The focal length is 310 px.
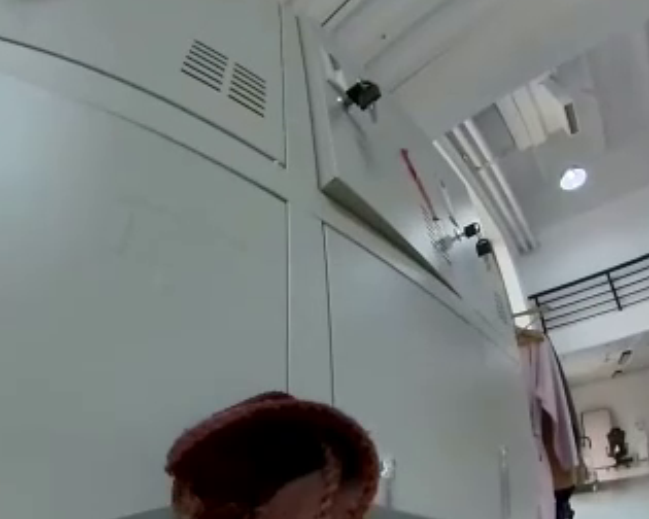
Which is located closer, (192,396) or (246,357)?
(192,396)

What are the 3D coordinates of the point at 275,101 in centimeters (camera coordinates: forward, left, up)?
(25.4, 3.6, 13.2)

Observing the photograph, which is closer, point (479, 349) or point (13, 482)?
point (13, 482)

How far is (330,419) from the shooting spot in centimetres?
7.0

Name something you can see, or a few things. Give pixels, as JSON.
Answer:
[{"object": "cloth", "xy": [277, 482]}]

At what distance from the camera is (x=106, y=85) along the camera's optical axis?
13.5cm

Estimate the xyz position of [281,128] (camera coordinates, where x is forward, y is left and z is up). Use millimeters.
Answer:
(238, 30, 101)

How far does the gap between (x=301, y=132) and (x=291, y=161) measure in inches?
1.92

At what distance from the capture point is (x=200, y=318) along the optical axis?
0.386 feet

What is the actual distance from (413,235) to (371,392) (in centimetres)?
18.3

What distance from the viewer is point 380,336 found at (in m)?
0.214

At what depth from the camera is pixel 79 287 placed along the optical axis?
0.086m

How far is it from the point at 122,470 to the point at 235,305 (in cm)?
8.2

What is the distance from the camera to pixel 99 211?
0.343ft

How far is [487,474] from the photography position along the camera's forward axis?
286 millimetres

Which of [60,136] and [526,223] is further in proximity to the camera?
[526,223]

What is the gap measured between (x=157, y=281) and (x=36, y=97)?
0.108 m

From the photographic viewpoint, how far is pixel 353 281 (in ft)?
0.709
